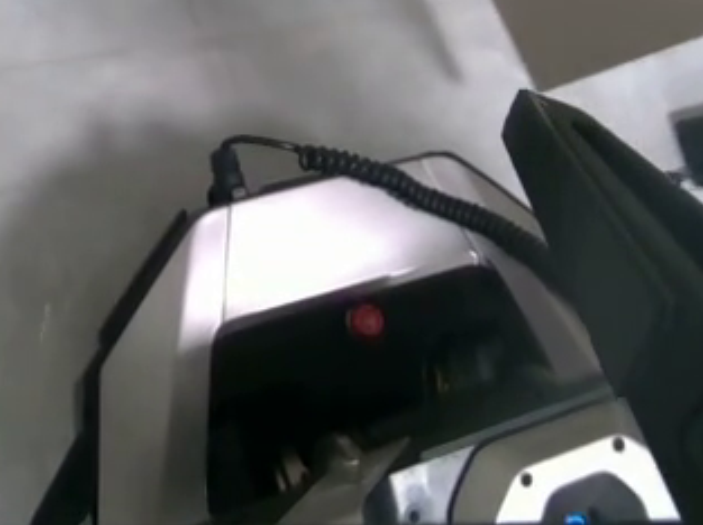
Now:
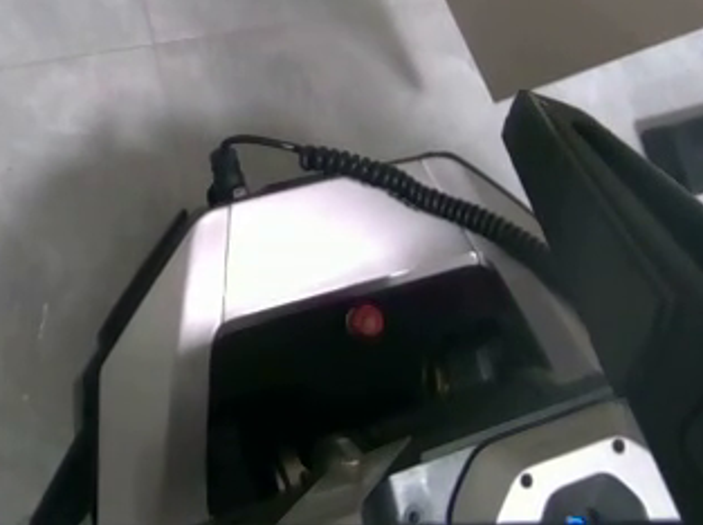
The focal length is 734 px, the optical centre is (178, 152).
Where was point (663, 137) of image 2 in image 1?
[698, 128]
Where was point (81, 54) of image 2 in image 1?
[130, 48]
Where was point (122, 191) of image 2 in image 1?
[172, 183]
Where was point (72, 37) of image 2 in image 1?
[121, 31]
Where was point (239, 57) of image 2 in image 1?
[283, 50]
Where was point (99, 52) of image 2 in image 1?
[148, 46]
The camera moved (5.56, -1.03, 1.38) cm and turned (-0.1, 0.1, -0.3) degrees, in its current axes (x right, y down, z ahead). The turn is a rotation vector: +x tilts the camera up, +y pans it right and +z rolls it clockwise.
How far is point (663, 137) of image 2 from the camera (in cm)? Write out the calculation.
In image 1: (698, 128)
Lens distortion: too large to triangulate
Estimated depth ≈ 95.4 cm
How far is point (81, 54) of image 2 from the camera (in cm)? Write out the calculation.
In image 1: (130, 48)
Lens distortion: small
Without the rotation = (130, 48) rotated by (0.1, -0.1, 0.3) degrees = (129, 46)
Parallax in x = 129 - 81 = 48 px
Pixels from centre = 129 - 178 = -49 px
Depth = (focal length * move right - pixels from centre * move ahead) / parallax = (734 * 5.56 - (-49) * 1.38) / 48 = (4081.04 - (-67.62)) / 48 = 4148.66 / 48 = 86.4 cm
